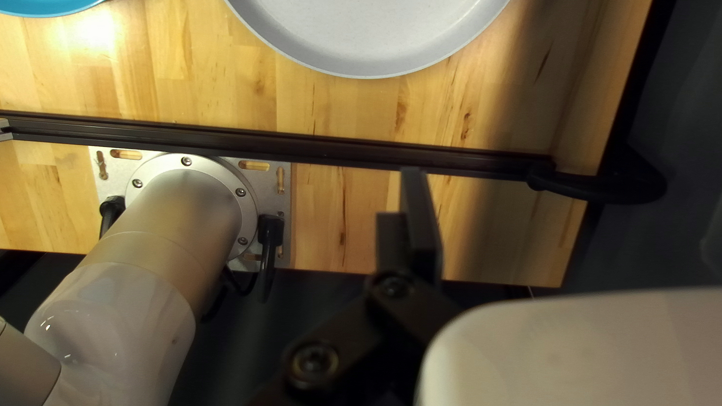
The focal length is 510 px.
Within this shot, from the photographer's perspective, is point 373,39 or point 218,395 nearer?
point 373,39

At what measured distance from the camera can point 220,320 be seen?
0.639 meters

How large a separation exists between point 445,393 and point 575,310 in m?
0.024

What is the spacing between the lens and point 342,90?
0.437 m

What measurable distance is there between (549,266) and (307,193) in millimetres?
257

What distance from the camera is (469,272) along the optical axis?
0.526 metres

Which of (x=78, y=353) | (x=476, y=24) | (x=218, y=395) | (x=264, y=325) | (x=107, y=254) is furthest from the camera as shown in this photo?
(x=264, y=325)

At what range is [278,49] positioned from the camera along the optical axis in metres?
0.393

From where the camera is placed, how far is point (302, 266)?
53.2 cm

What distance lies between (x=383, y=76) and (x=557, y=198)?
0.672 feet

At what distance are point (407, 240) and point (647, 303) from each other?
0.053 m

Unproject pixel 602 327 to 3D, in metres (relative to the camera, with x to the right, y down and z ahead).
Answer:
(0.035, 0.018, 0.074)

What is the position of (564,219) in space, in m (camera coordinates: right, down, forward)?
(0.196, 0.016, 0.488)

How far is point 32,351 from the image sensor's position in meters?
0.248

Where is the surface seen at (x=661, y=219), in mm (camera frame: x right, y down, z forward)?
(273, 15, 459)

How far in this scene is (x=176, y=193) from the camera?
1.371 feet

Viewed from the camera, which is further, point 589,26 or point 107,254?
point 589,26

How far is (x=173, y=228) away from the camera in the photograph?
1.252 ft

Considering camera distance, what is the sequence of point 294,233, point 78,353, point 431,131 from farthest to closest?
point 294,233, point 431,131, point 78,353

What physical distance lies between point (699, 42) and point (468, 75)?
7.65 inches

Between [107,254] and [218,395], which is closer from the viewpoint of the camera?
[107,254]

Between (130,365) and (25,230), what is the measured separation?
1.041 ft

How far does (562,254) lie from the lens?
509 millimetres
